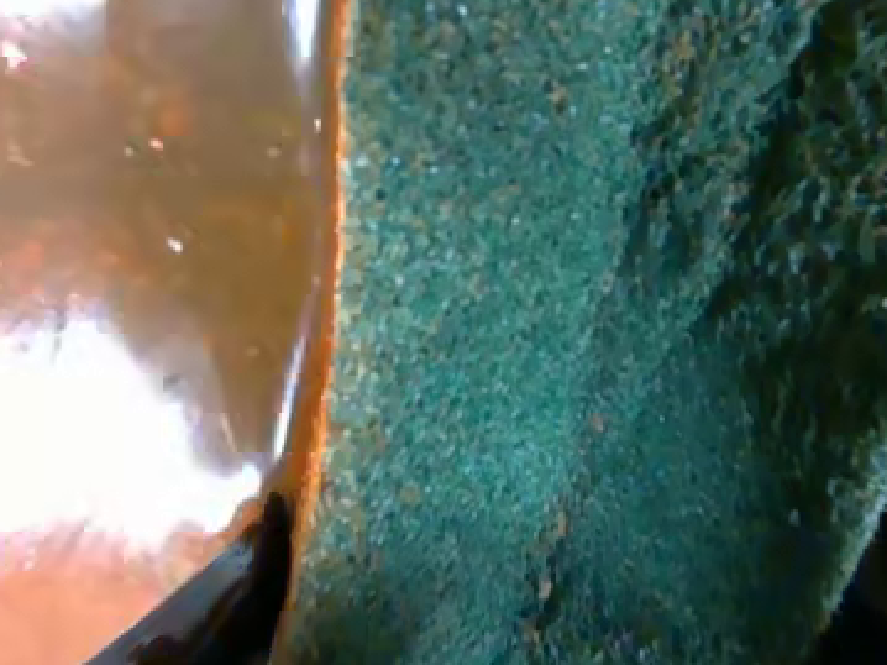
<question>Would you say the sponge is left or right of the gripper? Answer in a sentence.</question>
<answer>To reach the sponge, the hand has to go right.</answer>
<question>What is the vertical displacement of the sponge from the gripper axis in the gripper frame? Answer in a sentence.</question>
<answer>Aligning the fingers with the sponge, as seen in the wrist camera, takes a vertical move of 43 mm up.</answer>
